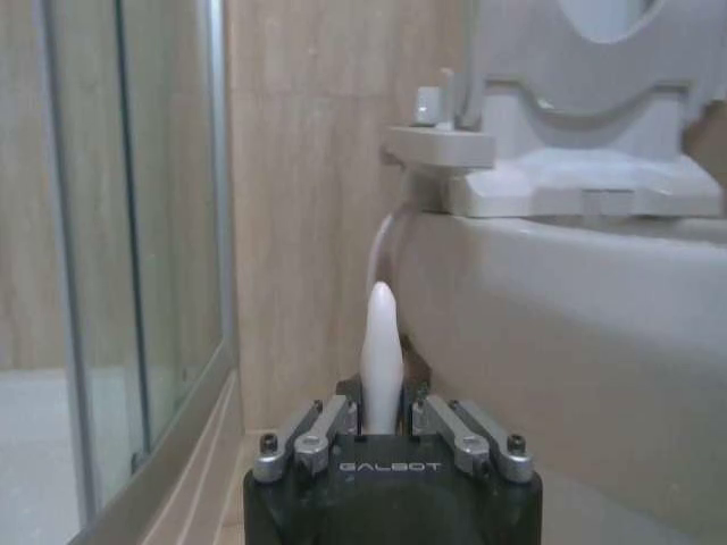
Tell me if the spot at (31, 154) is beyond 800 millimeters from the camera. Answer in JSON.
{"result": false}

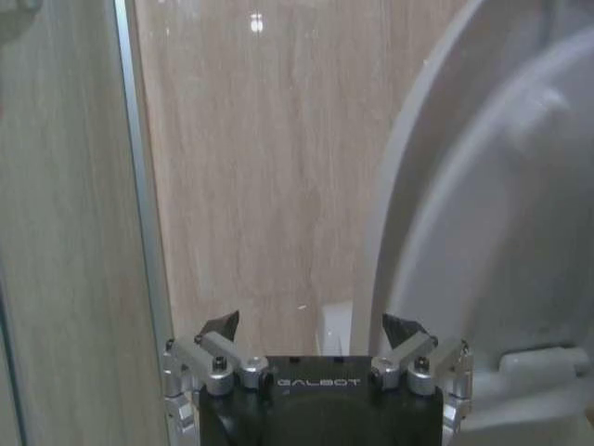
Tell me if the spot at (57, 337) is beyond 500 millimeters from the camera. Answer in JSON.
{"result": true}

